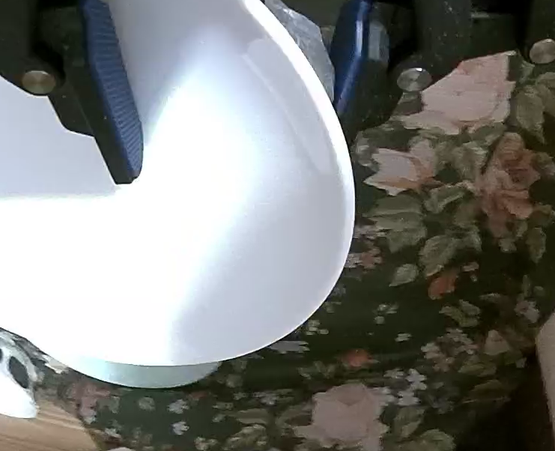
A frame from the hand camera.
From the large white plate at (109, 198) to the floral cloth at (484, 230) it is 0.203 m.
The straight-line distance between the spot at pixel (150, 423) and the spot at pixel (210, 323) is 0.205 m.
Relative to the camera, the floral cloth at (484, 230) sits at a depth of 0.247 m.
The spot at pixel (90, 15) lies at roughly 0.069 m from the camera.
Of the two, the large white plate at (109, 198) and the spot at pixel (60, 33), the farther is the large white plate at (109, 198).
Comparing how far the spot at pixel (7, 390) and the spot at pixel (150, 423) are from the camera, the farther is the spot at pixel (7, 390).
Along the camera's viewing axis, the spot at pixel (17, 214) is 0.149 m out.
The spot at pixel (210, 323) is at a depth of 0.160 m.
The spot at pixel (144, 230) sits 0.147 m from the camera.
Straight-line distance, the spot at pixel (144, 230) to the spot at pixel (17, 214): 0.052 m.
